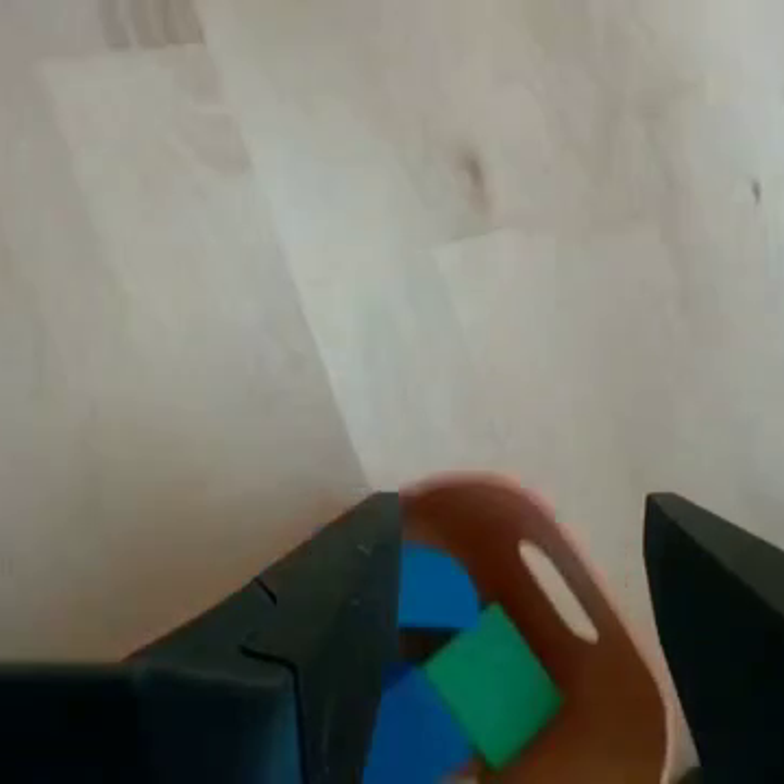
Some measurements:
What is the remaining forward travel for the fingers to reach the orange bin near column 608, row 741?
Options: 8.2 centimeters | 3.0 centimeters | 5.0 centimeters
5.0 centimeters
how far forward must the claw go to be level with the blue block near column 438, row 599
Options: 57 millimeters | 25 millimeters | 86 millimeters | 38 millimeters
57 millimeters
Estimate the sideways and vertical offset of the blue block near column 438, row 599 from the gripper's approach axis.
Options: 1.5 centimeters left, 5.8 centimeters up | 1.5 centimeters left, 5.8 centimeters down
1.5 centimeters left, 5.8 centimeters down
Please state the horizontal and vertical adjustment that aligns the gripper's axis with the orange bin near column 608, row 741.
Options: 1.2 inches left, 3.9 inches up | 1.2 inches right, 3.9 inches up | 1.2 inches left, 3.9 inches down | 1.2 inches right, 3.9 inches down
1.2 inches right, 3.9 inches down
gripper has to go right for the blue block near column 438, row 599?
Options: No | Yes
No
